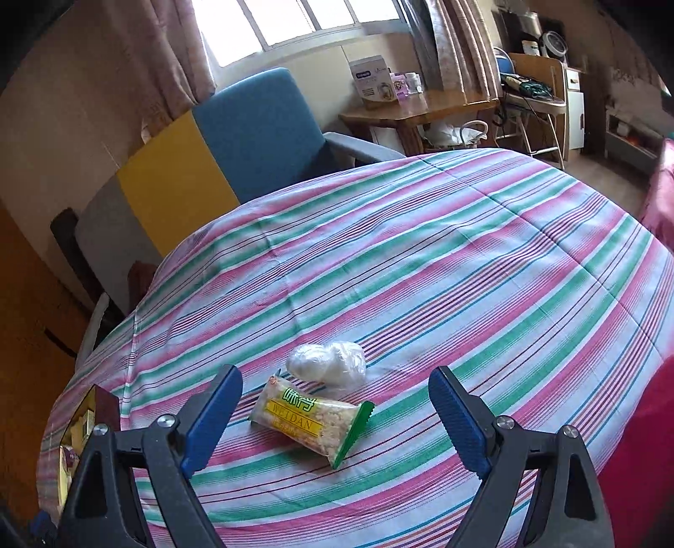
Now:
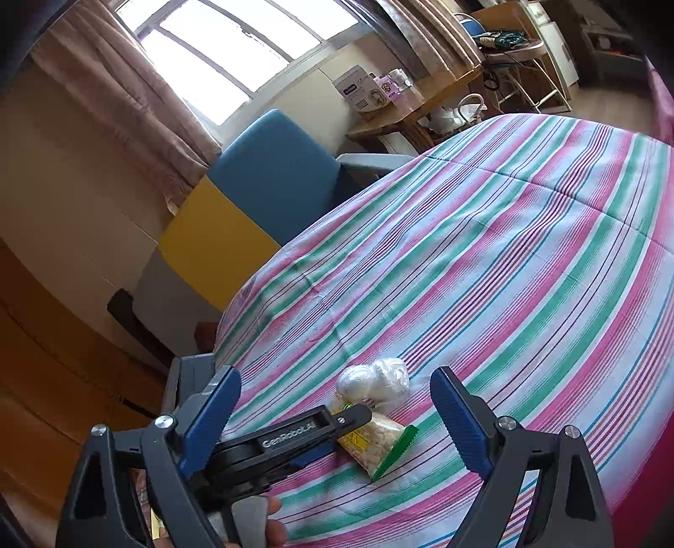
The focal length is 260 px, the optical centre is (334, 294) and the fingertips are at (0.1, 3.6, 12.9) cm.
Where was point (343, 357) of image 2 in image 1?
[293, 329]
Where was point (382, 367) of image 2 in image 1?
[342, 351]
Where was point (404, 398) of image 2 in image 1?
[358, 385]
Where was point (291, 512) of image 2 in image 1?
[214, 491]
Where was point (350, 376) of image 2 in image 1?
[306, 355]
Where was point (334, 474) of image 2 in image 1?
[267, 456]
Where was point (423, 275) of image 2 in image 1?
[396, 267]
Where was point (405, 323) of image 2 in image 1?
[368, 310]
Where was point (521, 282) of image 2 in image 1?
[494, 301]
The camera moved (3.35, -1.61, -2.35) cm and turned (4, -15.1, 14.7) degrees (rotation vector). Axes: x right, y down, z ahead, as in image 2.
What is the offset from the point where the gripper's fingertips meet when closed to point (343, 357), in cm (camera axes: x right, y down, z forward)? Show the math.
In image 1: (293, 329)
Lens distortion: small
With the camera's turn undone = (293, 329) rotated by (-4, 15.1, -14.7) degrees = (374, 348)
Disparity in x = 374 - 343 = 31 px
Pixels from centre = 374 - 334 = 40 px
Depth = (focal length * move right - pixels from centre * move ahead) / disparity = (260 * 3.35 - 40 * (-2.35)) / 31 = (871 - (-94)) / 31 = 965 / 31 = 31.1 cm
Right of the camera = (x - centre x) * depth / focal length = (343 - 334) * 31.1 / 260 = 1.1 cm
Down from the camera = (y - centre y) * depth / focal length = (357 - 294) * 31.1 / 260 = 7.5 cm
Offset = (right, down, depth) - fingertips = (1.1, 7.5, 31.1) - (0.1, 3.6, 12.9) = (1.0, 3.9, 18.2) cm
Is that point where the fingertips would close? no
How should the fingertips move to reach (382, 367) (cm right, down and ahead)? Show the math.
In image 1: (342, 351)
Lens distortion: small
With the camera's turn undone = (342, 351) rotated by (-4, 15.1, -14.7) degrees = (431, 360)
Disparity in x = 431 - 382 = 49 px
Pixels from centre = 431 - 334 = 97 px
Depth = (focal length * move right - pixels from centre * move ahead) / disparity = (260 * 3.35 - 97 * (-2.35)) / 49 = (871 - (-227.95)) / 49 = 1098.95 / 49 = 22.4 cm
Right of the camera ~ 4.3 cm
Down from the camera ~ 6.5 cm
Offset = (right, down, depth) - fingertips = (4.3, 6.5, 22.4) - (0.1, 3.6, 12.9) = (4.2, 2.9, 9.5) cm
Is that point where the fingertips would close? no
